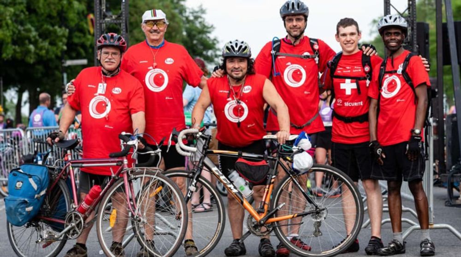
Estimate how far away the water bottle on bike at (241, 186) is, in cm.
754.3
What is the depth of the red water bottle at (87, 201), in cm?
725.4
